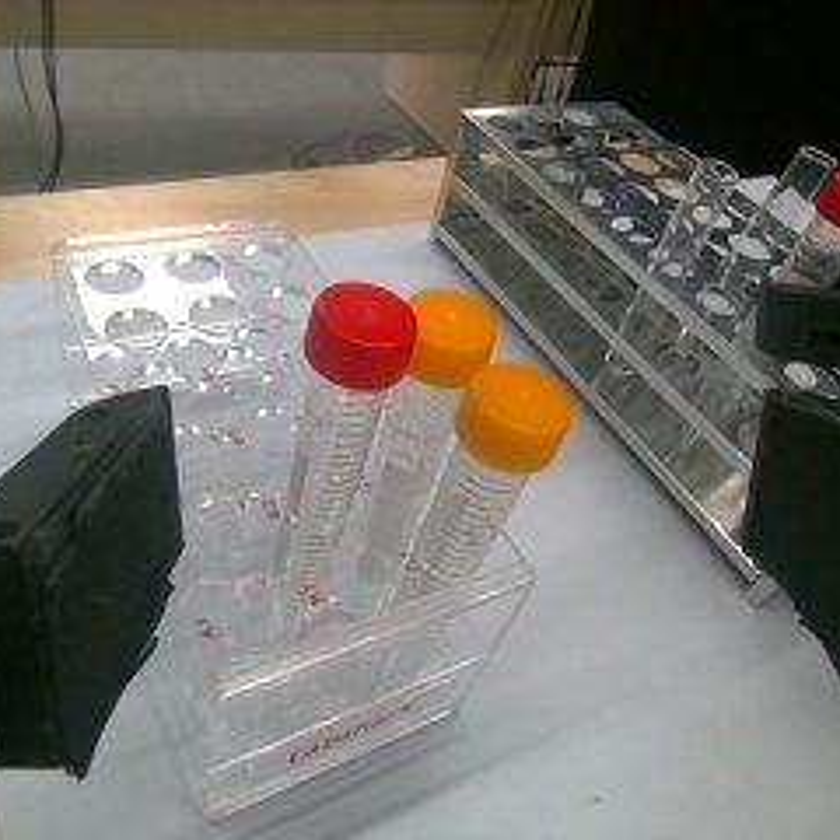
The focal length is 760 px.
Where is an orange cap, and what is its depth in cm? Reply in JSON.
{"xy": [516, 400], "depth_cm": 14.3}
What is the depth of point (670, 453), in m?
0.30
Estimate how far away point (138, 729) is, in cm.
20.6
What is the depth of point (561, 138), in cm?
36.2
